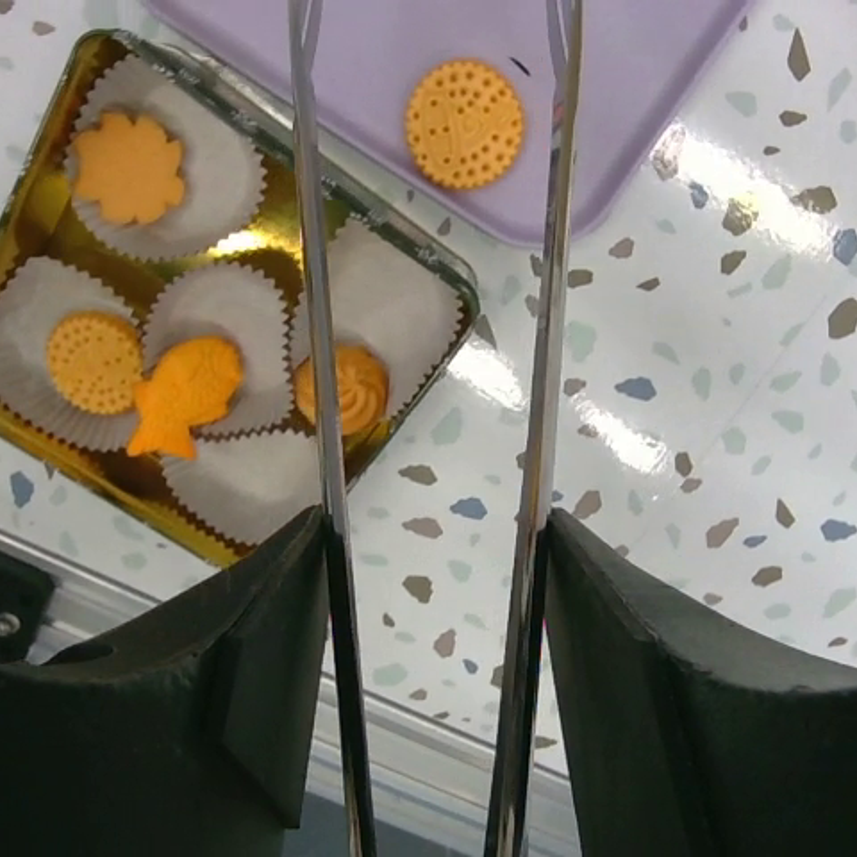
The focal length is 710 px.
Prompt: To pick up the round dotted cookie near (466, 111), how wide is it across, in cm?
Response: About 4.6 cm.

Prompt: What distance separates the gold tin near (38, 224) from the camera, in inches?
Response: About 11.0 in.

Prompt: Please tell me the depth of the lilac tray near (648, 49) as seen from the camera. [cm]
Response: About 27.3 cm.

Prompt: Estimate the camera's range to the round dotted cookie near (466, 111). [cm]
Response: About 27.5 cm.

